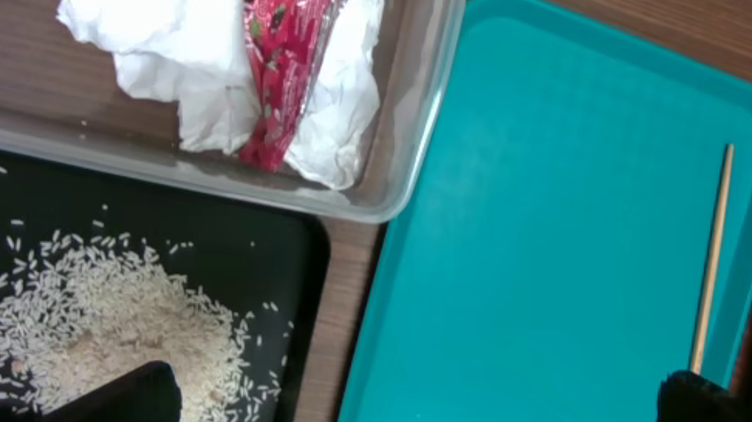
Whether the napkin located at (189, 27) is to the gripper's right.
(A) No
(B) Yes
(A)
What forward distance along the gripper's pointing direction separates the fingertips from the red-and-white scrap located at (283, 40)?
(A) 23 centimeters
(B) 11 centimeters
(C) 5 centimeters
(A)
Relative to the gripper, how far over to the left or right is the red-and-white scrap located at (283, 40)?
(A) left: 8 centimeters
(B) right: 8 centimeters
(A)
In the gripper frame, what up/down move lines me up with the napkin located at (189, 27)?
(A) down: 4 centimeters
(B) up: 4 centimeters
(B)
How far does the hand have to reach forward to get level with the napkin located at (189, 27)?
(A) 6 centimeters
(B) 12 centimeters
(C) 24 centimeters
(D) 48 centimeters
(C)
